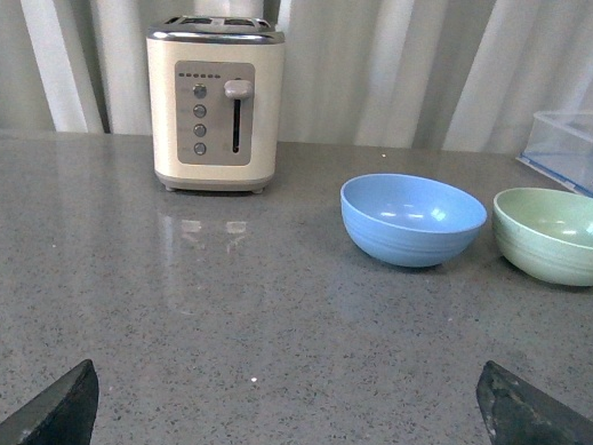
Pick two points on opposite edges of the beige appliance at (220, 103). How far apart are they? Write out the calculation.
True size: about 14.2 cm
Edge pixels: (151, 102), (278, 105)
Size in the image = sqrt((278 - 151)^2 + (105 - 102)^2) = 127 px
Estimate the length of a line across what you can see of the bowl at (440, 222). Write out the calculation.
True size: about 11.6 cm
Edge pixels: (341, 212), (477, 229)
Size in the image = sqrt((477 - 341)^2 + (229 - 212)^2) = 137 px
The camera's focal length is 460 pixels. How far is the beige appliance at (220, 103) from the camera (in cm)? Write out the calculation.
Distance from the camera = focal length * true size / size in the image = 460 * 14.2 / 127 = 51.4 cm
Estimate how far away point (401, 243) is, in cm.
38.8
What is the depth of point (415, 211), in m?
0.484
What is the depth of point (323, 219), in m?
0.522
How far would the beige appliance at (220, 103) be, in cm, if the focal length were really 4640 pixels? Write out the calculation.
Distance from the camera = focal length * true size / size in the image = 4640 * 14.2 / 127 = 518.8 cm
